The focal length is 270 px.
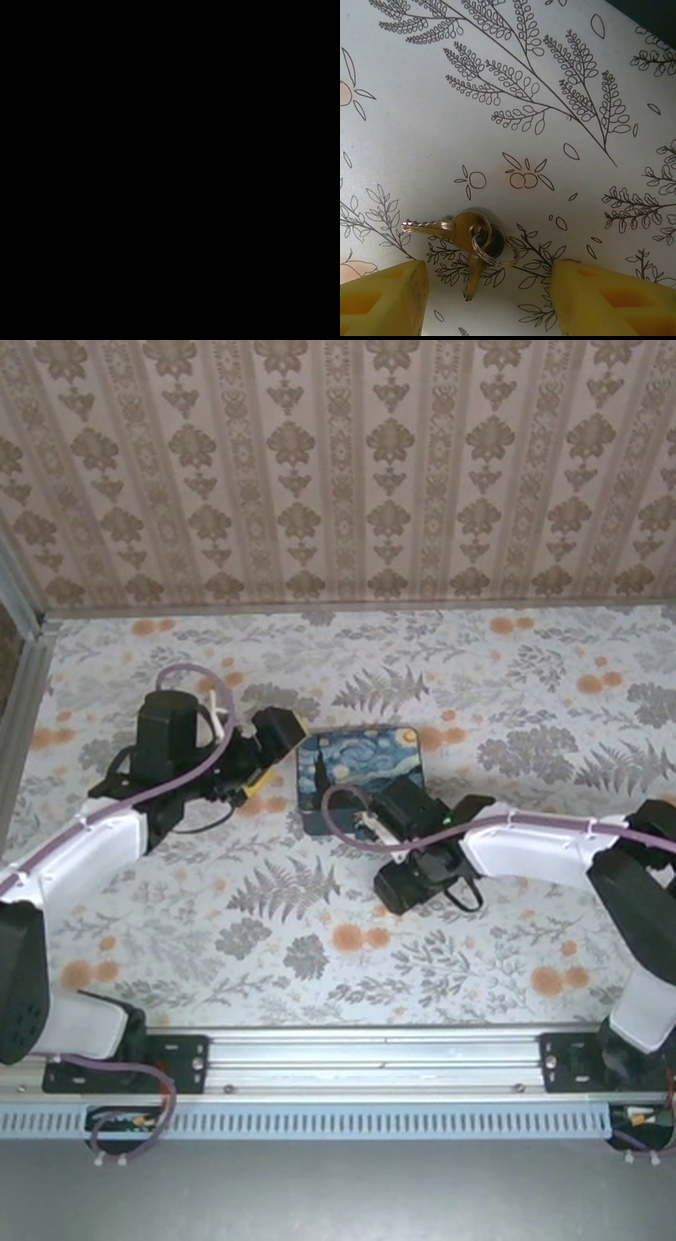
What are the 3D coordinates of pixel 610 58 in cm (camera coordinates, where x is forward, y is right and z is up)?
(8.2, 3.0, 3.2)

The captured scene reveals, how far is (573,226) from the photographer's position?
0.091 m

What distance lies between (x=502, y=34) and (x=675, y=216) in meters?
0.078

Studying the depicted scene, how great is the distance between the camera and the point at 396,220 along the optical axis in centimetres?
9.0

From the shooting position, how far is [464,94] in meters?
0.083

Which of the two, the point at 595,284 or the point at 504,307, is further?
the point at 504,307

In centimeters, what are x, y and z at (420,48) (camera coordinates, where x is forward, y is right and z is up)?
(8.1, -2.6, 3.6)

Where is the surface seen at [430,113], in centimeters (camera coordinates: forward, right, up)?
(8.4, -2.4, 1.7)

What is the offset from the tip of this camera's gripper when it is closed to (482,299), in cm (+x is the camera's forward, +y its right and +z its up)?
(0.2, -0.3, -1.1)

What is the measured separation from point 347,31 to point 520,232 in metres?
0.084

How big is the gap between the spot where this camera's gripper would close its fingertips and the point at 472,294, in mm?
11

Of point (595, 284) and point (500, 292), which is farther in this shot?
point (500, 292)

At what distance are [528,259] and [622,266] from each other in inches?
1.22

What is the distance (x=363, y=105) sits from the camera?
0.083 m

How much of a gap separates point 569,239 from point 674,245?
34mm

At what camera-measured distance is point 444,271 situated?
0.093m

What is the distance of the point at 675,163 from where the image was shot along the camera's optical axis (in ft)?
0.286

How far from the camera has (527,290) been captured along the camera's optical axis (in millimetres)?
95

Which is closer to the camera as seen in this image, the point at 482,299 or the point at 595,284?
the point at 595,284

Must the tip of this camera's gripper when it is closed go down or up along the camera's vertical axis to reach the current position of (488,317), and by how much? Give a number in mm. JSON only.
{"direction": "down", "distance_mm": 18}

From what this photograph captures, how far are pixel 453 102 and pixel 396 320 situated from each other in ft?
0.201

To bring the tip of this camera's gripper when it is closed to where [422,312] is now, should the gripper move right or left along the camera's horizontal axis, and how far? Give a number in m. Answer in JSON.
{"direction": "left", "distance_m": 0.022}

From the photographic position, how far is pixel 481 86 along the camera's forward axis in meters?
0.083

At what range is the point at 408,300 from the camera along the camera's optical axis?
0.235 feet
